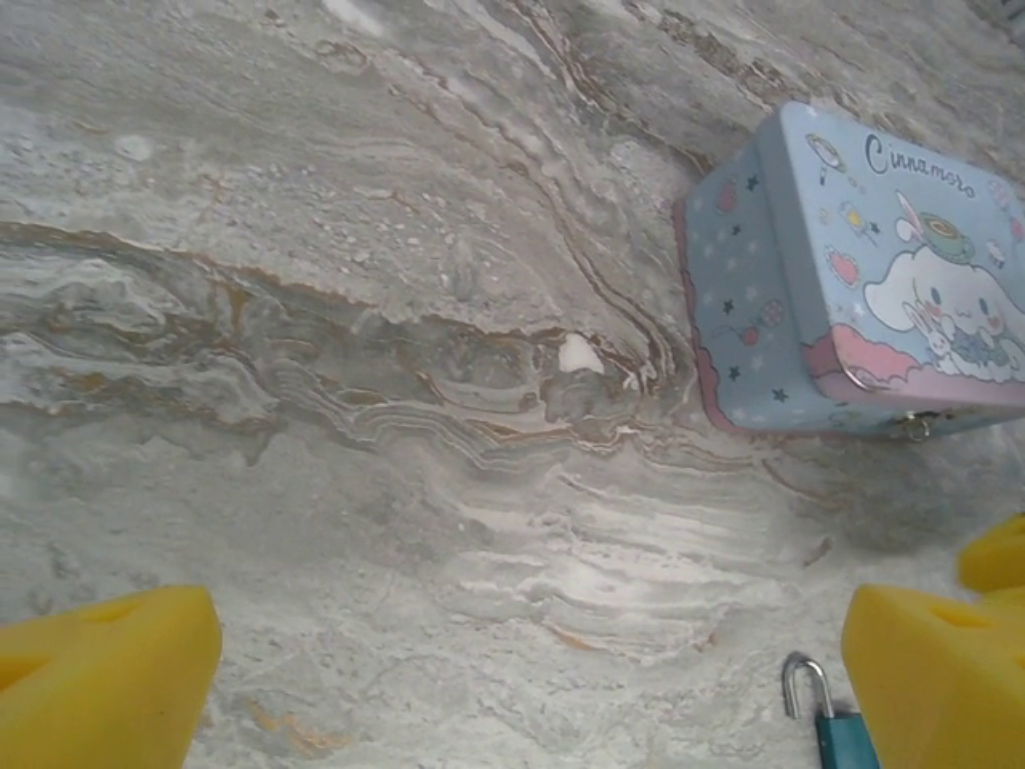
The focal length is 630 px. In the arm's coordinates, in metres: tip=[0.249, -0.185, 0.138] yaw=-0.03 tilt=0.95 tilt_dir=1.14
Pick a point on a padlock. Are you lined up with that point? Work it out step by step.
Padlock: pixel (852, 744)
Spot straight below the gripper: (334, 630)
Error right in the picture: about 0.210 m
Error up in the picture: about -0.043 m
Picture right, in the arm's axes = (cos(yaw), sin(yaw)) = (cos(-0.03), sin(-0.03)) = (1.000, -0.030)
Picture up, in the arm's axes = (-sin(yaw), cos(yaw)) = (0.030, 1.000)
Move = error right * picture right + error up * picture up = 0.210 * (1.000, -0.030) + (-0.043) * (0.030, 1.000) = (0.209, -0.049) m
Goal = tip + move = (0.249, -0.185) + (0.209, -0.049) = (0.458, -0.234) m
Length of the move = sqrt(0.209^2 + (-0.049)^2) = 0.215 m
Lined up (within 0.02 m)? 0.215 >= 0.02, so no
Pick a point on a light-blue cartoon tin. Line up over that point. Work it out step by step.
Light-blue cartoon tin: pixel (852, 260)
Spot straight below the gripper: (334, 630)
Error right in the picture: about 0.168 m
Error up in the picture: about 0.134 m
Picture right, in the arm's axes = (cos(yaw), sin(yaw)) = (cos(-0.03), sin(-0.03)) = (1.000, -0.030)
Picture up, in the arm's axes = (-sin(yaw), cos(yaw)) = (0.030, 1.000)
Move = error right * picture right + error up * picture up = 0.168 * (1.000, -0.030) + 0.134 * (0.030, 1.000) = (0.172, 0.129) m
Goal = tip + move = (0.249, -0.185) + (0.172, 0.129) = (0.421, -0.056) m
Length of the move = sqrt(0.172^2 + 0.129^2) = 0.215 m
Lined up before moving (within 0.02 m)? 0.215 >= 0.02, so no
